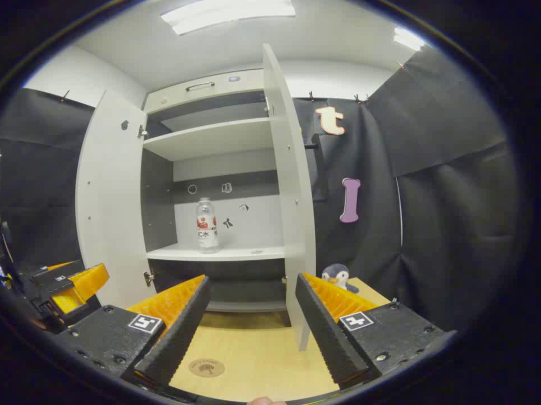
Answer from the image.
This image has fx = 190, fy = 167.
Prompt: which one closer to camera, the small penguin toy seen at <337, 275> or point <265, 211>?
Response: The small penguin toy seen at <337, 275>

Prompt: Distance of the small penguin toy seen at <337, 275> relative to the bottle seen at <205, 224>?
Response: 21.3 inches

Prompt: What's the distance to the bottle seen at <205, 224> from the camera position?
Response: 21.6 inches

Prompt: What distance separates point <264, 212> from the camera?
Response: 30.4 inches

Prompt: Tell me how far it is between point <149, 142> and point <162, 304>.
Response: 24.5 inches

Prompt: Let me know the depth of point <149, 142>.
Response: 19.3 inches

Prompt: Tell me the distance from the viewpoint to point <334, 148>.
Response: 40.9 inches

